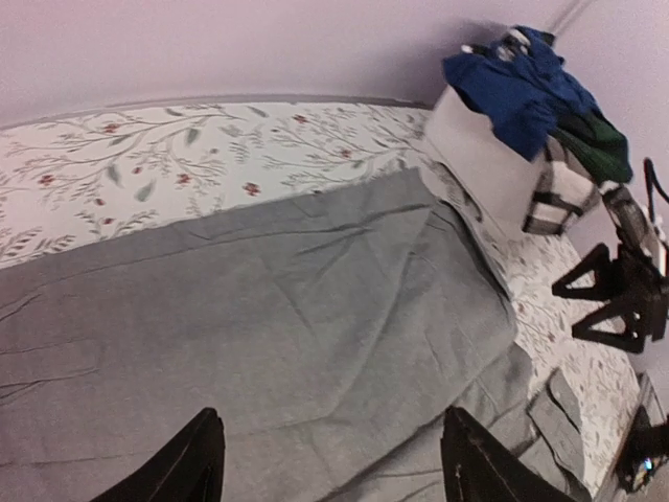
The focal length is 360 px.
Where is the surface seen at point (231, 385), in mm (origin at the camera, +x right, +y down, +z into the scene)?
(-76, 106, 251)

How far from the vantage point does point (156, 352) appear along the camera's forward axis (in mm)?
239

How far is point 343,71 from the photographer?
0.471m

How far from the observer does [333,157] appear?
16.84 inches

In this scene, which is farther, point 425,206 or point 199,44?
point 425,206

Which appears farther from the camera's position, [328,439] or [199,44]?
[199,44]

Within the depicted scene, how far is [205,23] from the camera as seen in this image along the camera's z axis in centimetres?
31.6

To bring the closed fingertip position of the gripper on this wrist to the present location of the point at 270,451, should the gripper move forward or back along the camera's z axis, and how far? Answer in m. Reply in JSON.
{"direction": "forward", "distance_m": 0.137}

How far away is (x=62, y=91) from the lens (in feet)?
0.953

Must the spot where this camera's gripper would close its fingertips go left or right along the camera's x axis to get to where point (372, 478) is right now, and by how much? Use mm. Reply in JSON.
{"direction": "right", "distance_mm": 33}

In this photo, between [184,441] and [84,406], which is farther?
[84,406]

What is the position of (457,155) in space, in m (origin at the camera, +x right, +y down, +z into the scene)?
(0.189, -0.137, 0.502)

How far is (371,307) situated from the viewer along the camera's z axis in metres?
0.340

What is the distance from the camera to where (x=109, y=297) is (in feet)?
0.793

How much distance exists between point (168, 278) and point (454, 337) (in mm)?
290

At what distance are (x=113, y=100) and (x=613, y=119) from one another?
2.851ft

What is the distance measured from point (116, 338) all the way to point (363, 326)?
215 millimetres

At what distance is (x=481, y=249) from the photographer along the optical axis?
45.1 cm

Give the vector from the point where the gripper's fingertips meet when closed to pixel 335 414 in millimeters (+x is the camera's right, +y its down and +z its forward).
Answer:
(2, 86, 177)

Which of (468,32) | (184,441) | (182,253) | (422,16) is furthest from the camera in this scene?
(468,32)

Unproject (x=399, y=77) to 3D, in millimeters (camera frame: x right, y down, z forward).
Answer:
(111, -274, 530)

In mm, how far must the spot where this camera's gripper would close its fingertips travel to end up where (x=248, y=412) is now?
178

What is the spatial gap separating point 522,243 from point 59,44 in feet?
2.201

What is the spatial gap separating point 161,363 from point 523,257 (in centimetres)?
50.5

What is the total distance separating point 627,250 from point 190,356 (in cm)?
40.8

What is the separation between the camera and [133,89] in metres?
0.344

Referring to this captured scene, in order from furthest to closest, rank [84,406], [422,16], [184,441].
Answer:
[422,16], [84,406], [184,441]
